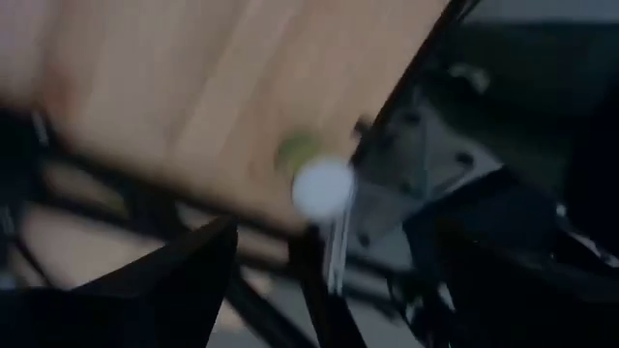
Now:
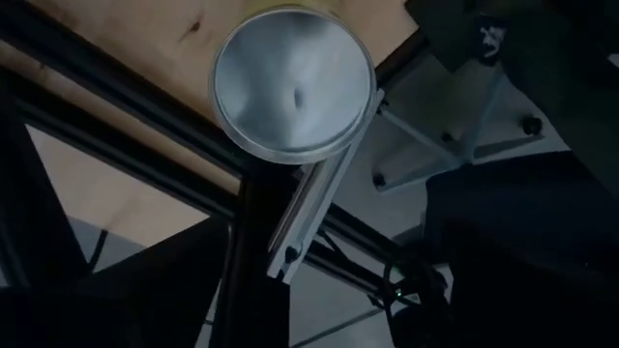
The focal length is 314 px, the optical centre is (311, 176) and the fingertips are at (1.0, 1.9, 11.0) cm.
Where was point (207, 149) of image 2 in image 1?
[264, 230]
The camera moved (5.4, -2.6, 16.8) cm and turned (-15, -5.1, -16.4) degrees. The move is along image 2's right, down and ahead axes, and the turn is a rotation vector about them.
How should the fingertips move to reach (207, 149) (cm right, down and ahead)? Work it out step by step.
Same point in image 1: (264, 230)
Lens distortion: small
Corrected for the turn = (264, 230) rotated by (15, 5.1, 16.4) degrees = (291, 137)
Shift in x = 291 − 207 = 84 px
Pixels from centre = 291 − 311 = -20 px
Depth = (focal length × move right − pixels from centre × move ahead) ÷ shift = (314 × 5.4 − (-20) × 16.8) ÷ 84 = (1695.6 − (-336)) ÷ 84 = 2031.6 ÷ 84 = 24.2 cm
Right of the camera = (x − centre x) × depth ÷ focal length = (207 − 311) × 24.2 ÷ 314 = -8.0 cm
Down from the camera = (y − centre y) × depth ÷ focal length = (149 − 176) × 24.2 ÷ 314 = -2.1 cm
Offset = (right, down, depth) − fingertips = (-8.0, -2.1, 24.2) − (1.0, 1.9, 11.0) = (-9.0, -4.0, 13.2) cm
Between the fingers? no
